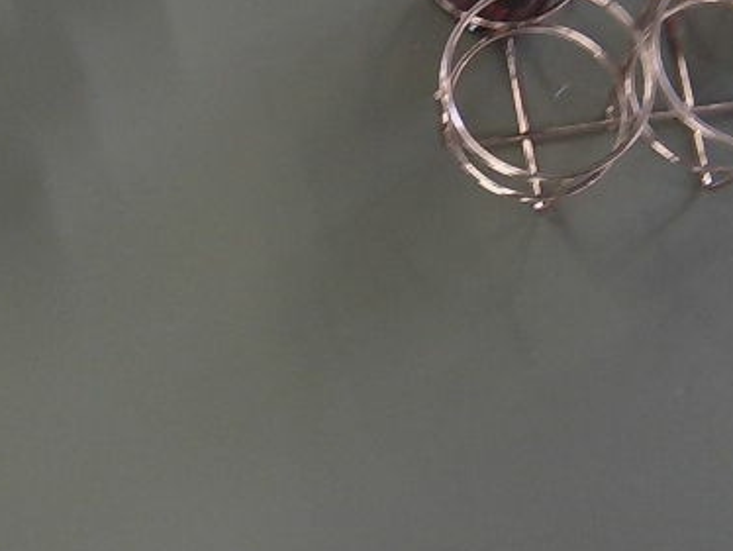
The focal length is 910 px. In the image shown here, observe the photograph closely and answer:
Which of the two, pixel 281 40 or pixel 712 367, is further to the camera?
pixel 281 40

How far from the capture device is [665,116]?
1.594ft

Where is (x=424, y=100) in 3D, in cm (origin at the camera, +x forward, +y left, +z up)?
(50.0, -3.2, 9.7)

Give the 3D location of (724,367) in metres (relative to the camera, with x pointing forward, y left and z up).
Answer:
(0.476, -0.186, -0.048)

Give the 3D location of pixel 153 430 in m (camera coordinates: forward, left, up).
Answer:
(0.488, 0.111, -0.081)

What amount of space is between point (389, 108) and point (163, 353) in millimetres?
180

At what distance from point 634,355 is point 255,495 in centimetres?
21.0

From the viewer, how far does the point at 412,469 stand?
482 millimetres

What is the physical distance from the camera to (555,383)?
0.481m

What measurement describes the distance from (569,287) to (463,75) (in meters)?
0.130

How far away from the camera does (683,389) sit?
47.6cm

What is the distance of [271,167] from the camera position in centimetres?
50.2

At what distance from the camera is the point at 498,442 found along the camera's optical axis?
0.481m

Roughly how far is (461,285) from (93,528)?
229mm

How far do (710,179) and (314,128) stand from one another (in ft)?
0.710

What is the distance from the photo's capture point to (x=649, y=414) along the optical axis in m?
0.477

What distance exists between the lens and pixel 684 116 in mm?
478

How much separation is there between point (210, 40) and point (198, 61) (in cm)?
1.4

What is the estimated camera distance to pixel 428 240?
0.493m
